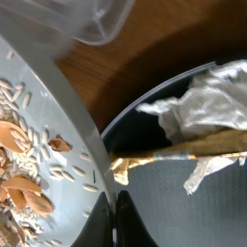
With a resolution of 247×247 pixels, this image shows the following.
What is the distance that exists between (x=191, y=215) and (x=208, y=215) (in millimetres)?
20

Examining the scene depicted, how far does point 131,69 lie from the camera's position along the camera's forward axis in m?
0.204

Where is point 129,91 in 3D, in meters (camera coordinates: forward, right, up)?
(0.214, 0.005, 0.030)

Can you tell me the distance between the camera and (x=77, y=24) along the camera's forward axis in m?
0.188

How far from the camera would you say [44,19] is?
19.0 centimetres

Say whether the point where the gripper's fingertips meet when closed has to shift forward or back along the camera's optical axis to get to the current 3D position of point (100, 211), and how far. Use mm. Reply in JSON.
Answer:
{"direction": "back", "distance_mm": 22}

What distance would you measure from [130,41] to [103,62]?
31 mm

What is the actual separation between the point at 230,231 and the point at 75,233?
0.769 ft

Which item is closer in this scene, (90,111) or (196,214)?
(90,111)

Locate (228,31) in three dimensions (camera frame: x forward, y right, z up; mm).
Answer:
(185, 86, 76)

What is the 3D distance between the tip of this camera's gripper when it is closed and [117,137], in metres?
0.134

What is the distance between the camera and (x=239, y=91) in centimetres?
17.4

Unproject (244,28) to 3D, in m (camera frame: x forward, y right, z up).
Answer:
(0.183, 0.098, 0.077)

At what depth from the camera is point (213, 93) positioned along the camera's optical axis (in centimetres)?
17.8

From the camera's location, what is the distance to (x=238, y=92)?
0.175 metres

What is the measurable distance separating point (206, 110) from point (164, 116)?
0.039 metres

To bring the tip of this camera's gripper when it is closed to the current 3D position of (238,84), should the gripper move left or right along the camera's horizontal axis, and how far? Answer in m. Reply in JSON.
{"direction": "right", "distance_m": 0.092}

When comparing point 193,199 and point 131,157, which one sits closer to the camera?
point 131,157

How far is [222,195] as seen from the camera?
257 millimetres

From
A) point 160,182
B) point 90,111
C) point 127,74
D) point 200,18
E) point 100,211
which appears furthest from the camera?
point 160,182

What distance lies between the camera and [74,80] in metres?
0.214

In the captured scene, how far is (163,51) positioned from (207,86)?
1.94 inches

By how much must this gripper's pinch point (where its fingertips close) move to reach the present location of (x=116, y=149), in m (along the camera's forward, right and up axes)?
(0.136, -0.004, 0.007)

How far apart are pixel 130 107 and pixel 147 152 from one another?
0.045 m

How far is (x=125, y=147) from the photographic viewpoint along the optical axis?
229 millimetres

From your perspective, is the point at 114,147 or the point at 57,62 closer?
the point at 57,62

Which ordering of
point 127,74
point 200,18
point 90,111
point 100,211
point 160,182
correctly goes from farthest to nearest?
1. point 160,182
2. point 90,111
3. point 127,74
4. point 200,18
5. point 100,211
